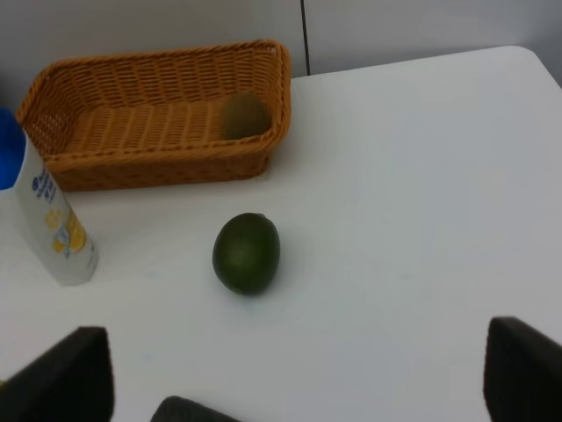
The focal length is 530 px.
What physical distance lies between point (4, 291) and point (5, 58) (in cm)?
31.4

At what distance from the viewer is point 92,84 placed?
24.70 inches

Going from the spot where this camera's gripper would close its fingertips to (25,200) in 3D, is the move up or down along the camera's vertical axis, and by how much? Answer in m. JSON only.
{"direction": "up", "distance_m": 0.038}

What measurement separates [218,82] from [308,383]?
37.4 centimetres

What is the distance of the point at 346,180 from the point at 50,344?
12.07 inches

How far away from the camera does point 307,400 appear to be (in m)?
0.40

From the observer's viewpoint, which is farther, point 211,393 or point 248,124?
point 248,124

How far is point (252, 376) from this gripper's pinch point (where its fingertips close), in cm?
30.8

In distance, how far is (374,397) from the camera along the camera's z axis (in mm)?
390

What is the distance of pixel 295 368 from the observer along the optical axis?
1.351 ft

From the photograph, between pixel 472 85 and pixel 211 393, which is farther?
pixel 472 85

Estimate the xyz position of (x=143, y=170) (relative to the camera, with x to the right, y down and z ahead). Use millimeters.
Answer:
(-136, -40, 525)

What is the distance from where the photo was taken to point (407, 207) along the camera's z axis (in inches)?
19.87

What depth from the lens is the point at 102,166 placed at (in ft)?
1.64

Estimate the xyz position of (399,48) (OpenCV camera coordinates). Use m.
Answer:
(0.143, -0.201, 0.663)

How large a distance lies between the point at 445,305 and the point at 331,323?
93 mm

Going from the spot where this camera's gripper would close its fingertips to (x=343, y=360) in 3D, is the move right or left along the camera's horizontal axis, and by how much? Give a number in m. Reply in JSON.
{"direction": "right", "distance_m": 0.044}

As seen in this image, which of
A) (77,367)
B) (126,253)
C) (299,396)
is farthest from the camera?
(126,253)

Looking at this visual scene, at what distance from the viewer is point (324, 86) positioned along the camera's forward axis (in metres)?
0.64

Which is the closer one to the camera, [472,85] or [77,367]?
[77,367]

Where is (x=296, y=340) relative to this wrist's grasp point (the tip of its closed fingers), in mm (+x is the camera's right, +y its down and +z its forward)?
(8, 73, 307)

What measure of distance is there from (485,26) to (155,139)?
16.16 inches

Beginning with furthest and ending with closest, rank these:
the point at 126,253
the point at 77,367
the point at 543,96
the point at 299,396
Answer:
the point at 543,96, the point at 126,253, the point at 299,396, the point at 77,367

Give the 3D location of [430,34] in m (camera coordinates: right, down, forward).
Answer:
(0.178, -0.214, 0.650)

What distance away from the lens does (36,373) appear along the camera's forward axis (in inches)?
3.54

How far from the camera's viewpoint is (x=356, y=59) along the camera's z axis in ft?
2.21

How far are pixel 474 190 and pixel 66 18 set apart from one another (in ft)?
1.59
